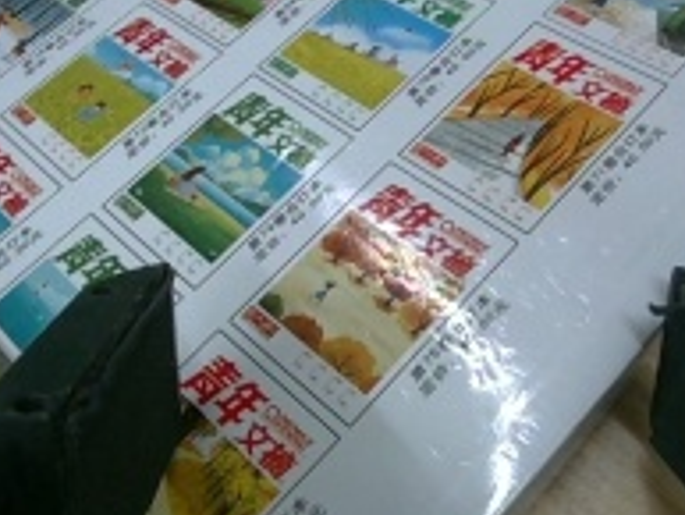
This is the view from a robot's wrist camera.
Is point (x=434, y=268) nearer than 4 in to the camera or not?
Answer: No
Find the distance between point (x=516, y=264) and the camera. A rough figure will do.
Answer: ~5 in
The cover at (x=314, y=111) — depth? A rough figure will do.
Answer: ~6 in
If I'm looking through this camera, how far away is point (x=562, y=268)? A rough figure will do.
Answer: ~5 in
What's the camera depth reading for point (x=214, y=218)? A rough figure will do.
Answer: ~5 in
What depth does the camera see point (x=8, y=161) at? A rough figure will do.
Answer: ~6 in
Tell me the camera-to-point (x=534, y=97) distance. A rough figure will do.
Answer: ~6 in
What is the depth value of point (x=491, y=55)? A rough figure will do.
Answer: ~6 in
